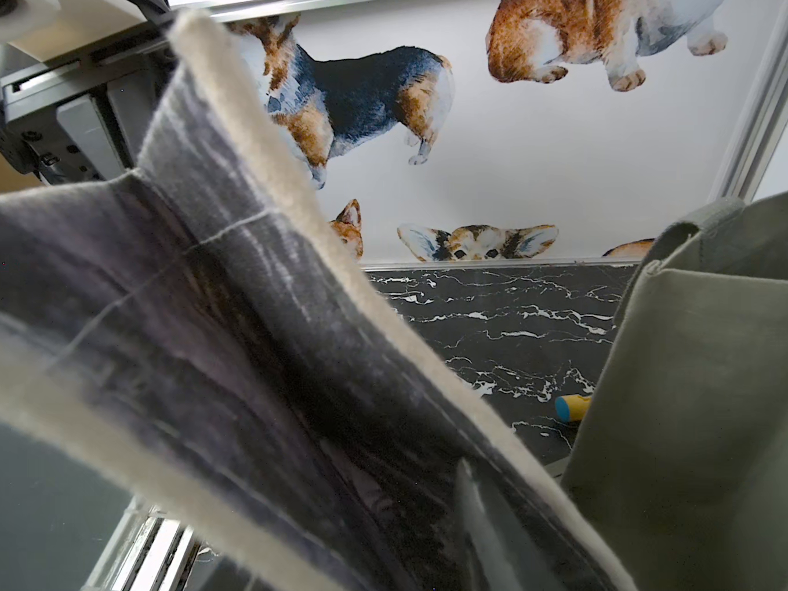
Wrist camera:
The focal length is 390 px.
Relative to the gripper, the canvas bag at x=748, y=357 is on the right.
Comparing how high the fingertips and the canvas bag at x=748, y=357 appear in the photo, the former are lower.
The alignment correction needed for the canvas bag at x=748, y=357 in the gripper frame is 19.6 centimeters to the right and 5.2 centimeters down.
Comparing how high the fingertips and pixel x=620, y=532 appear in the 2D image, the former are higher.
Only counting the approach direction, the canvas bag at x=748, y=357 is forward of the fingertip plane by 10.3 centimeters.
